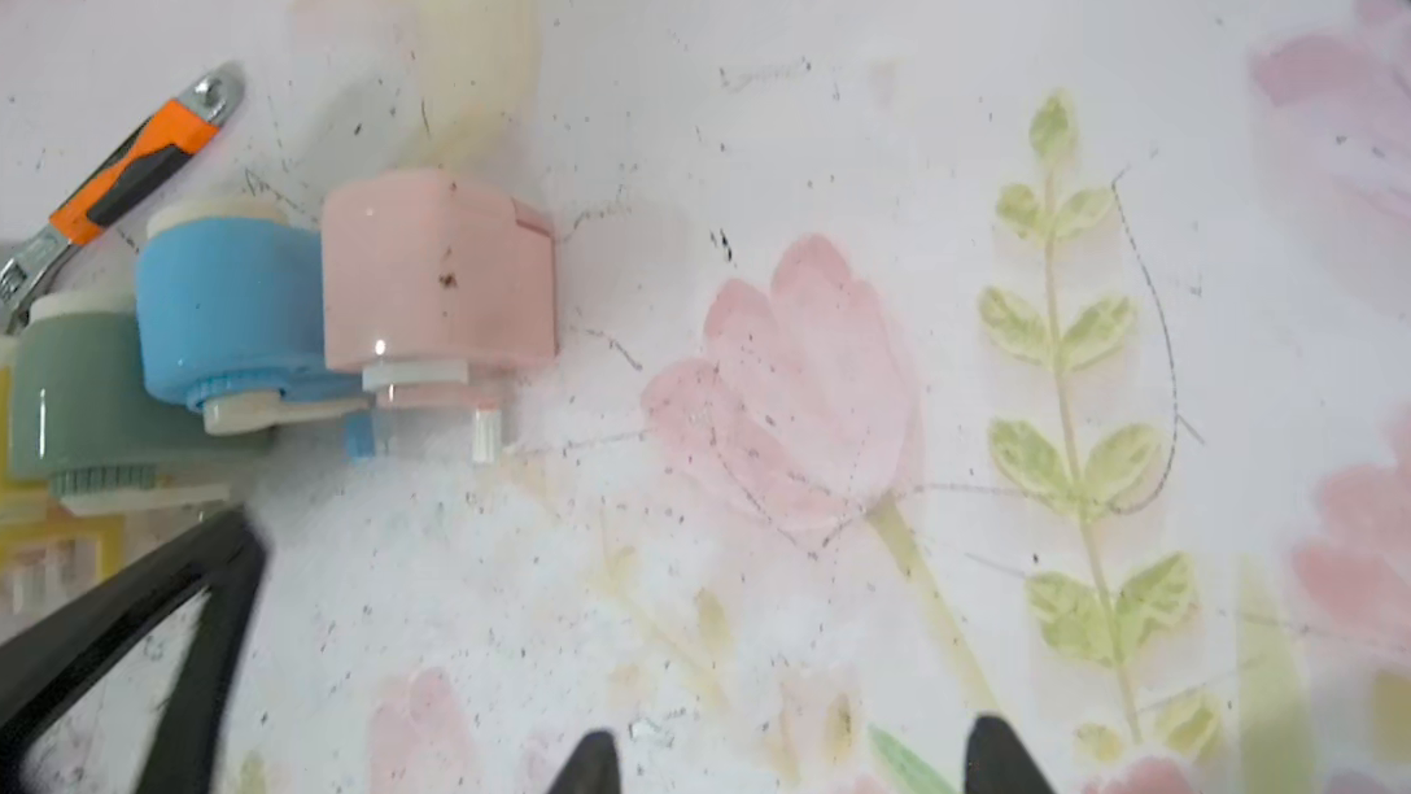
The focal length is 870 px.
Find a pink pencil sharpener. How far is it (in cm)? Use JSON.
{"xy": [442, 306], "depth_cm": 30.0}
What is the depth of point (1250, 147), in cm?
30.3
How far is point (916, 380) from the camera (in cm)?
32.3
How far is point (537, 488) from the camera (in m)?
0.36
